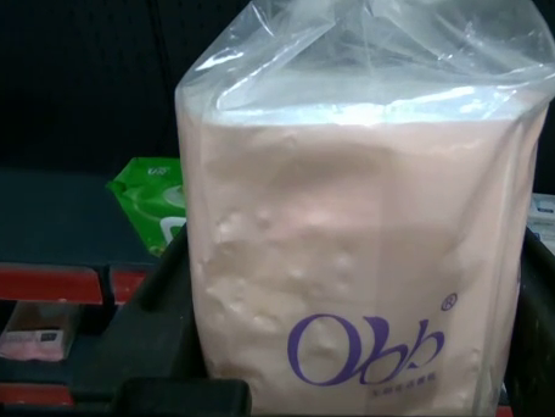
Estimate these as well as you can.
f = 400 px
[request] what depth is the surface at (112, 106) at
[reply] 62.0 centimeters
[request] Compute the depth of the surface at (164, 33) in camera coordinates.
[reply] 55.2 centimeters
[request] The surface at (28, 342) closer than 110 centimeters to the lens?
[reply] yes
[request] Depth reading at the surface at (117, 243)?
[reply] 46.4 centimeters
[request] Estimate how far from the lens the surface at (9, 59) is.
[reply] 58.8 centimeters
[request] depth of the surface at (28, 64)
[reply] 59.0 centimeters
